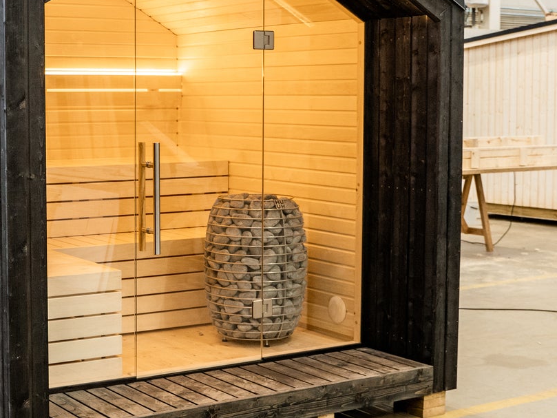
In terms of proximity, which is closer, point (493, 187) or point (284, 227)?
point (284, 227)

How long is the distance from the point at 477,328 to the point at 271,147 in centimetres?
331

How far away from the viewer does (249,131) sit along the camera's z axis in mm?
5907

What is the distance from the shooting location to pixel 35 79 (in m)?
4.39

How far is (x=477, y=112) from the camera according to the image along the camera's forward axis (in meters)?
16.2

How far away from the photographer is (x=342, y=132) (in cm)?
642

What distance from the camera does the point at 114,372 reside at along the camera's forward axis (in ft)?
18.0

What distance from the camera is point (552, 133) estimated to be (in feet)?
48.9

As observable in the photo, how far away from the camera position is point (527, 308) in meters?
9.40

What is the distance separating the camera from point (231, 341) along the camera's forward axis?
6.16 metres

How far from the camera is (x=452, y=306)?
6.12 m

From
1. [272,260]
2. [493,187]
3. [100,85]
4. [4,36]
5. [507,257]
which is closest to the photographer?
[4,36]

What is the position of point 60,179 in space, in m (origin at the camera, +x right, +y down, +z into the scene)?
(-1.22, -0.16, 5.30)

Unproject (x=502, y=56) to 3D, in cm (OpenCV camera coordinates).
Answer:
(344, -240, 1563)

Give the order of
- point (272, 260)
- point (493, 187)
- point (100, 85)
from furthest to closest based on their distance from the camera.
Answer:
point (493, 187) > point (272, 260) > point (100, 85)

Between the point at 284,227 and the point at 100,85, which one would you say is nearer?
the point at 100,85

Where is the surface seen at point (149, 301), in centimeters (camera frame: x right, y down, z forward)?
(-81, 59, 605)

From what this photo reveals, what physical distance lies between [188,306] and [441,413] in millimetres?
1677

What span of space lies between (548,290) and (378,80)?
4.75 meters

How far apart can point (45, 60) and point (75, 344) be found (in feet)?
5.33

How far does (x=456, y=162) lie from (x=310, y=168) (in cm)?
93

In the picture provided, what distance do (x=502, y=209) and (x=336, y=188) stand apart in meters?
10.1
